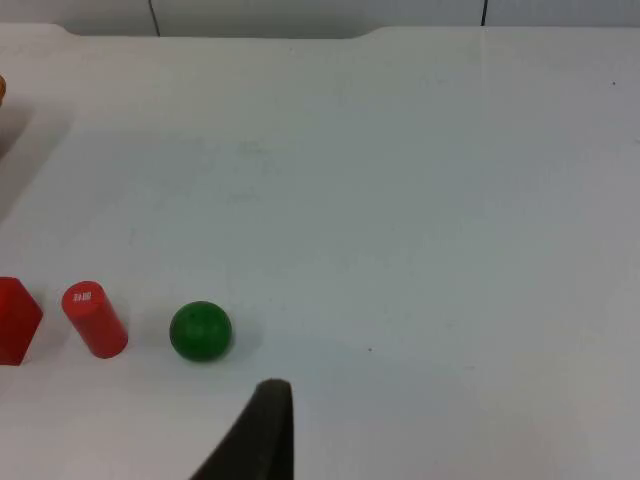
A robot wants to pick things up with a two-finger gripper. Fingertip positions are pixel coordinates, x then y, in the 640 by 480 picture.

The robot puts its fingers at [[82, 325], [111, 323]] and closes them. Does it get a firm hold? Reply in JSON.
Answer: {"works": false, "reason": "too_narrow"}

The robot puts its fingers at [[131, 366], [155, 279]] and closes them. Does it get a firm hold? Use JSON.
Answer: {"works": false, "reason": "misses"}

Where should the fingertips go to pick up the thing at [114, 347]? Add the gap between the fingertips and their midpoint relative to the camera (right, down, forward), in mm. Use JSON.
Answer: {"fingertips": [[62, 340], [129, 303]], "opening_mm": 51, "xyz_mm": [-157, 46, 435]}

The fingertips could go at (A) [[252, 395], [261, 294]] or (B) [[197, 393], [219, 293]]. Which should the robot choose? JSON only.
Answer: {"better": "B", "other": "misses"}

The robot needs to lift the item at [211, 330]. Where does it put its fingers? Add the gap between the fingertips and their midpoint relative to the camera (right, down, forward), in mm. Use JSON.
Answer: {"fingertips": [[160, 358], [245, 324]], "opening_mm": 65, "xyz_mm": [-84, 61, 445]}

